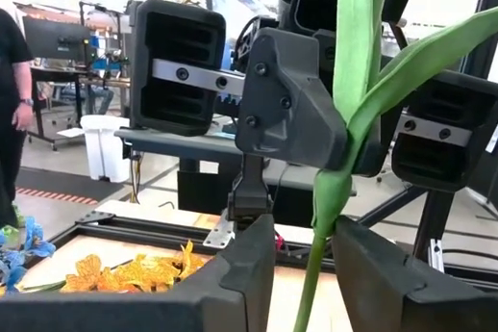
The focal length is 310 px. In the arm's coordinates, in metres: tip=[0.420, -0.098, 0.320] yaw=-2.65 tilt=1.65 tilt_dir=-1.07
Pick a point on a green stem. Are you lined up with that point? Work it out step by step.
Green stem: pixel (318, 239)
Spot straight below the gripper: (304, 227)
Error right in the image ≈ 0.005 m
Error up in the image ≈ -0.003 m
Image right, in the arm's axes = (cos(yaw), sin(yaw)) = (cos(-2.65), sin(-2.65)) = (-0.882, -0.472)
Image up, in the arm's axes = (-sin(yaw), cos(yaw)) = (0.472, -0.882)
Move = error right × image right + error up × image up = 0.005 × (-0.882, -0.472) + (-0.003) × (0.472, -0.882) = (-0.006, 0.000) m
Target = tip + move = (0.420, -0.098) + (-0.006, 0.000) = (0.414, -0.098) m
Distance to move = √((-0.006)² + 0.000²) = 0.006 m
Lined up (within 0.02 m)? 0.006 < 0.02, so yes
